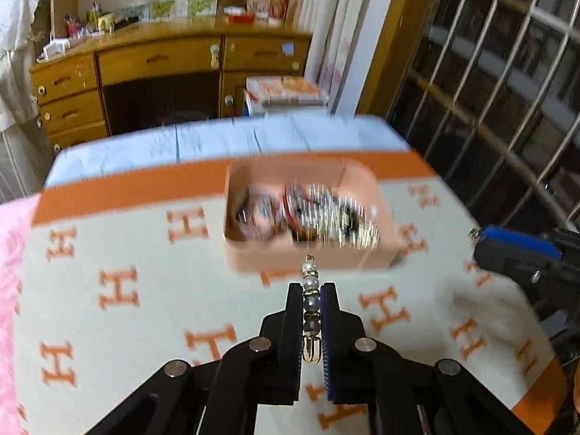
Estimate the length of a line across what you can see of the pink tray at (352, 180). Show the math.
True size ≈ 18.1 cm
Edges: (225, 215), (390, 211)
Size in pixels = √((390 − 225)² + (215 − 211)²) = 165 px
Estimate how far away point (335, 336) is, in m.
0.09
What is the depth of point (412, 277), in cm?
30.1
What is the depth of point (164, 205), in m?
0.30
